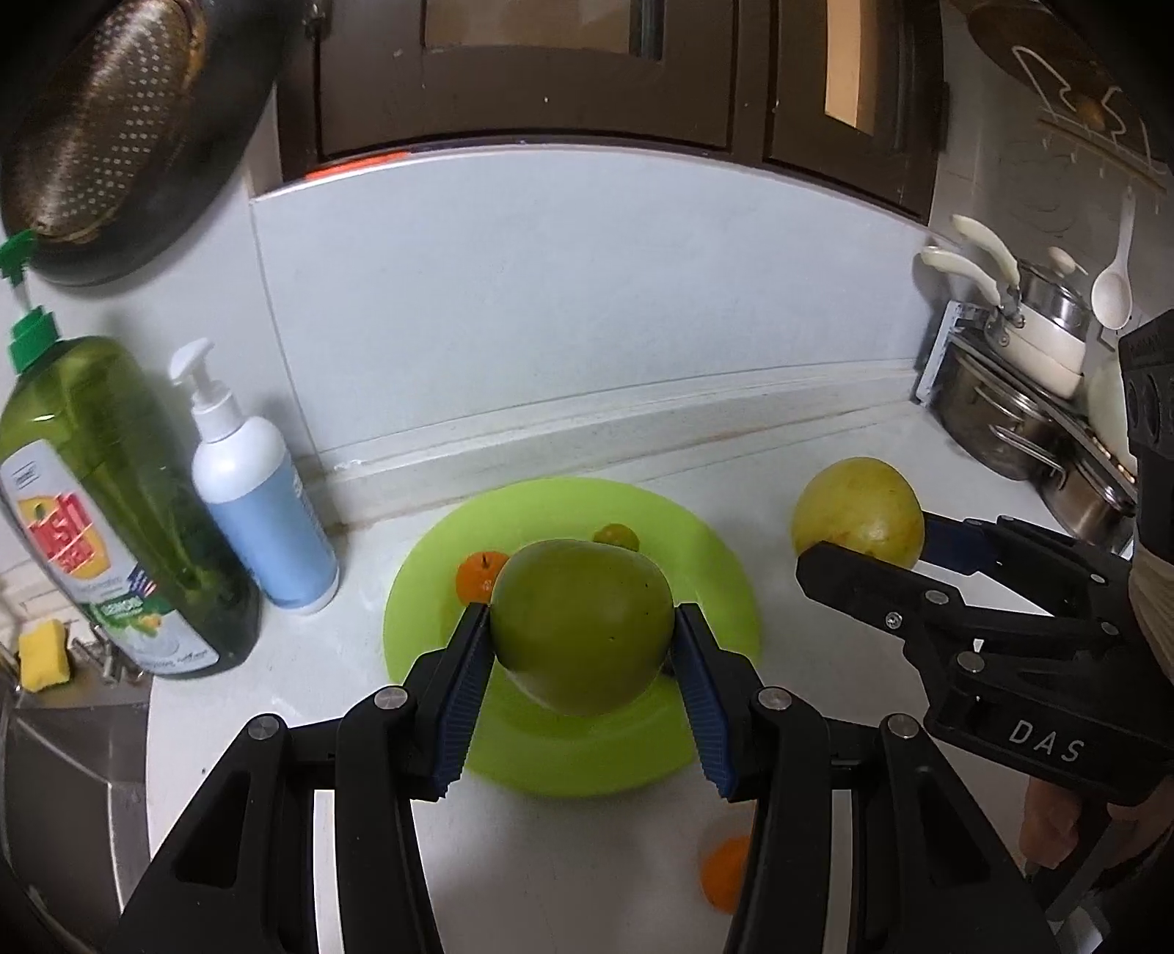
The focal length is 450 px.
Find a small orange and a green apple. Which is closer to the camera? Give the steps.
Small orange: pixel (478, 571), depth ≈ 24.8 cm
Green apple: pixel (580, 617), depth ≈ 9.6 cm
Comparison: 9.6 < 24.8
Answer: green apple
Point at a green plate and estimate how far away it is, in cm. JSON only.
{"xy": [527, 746], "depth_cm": 20.0}
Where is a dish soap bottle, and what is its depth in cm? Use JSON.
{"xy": [246, 478], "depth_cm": 18.5}
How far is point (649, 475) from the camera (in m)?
0.378
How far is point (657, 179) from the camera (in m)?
0.250
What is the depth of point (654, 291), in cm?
31.1
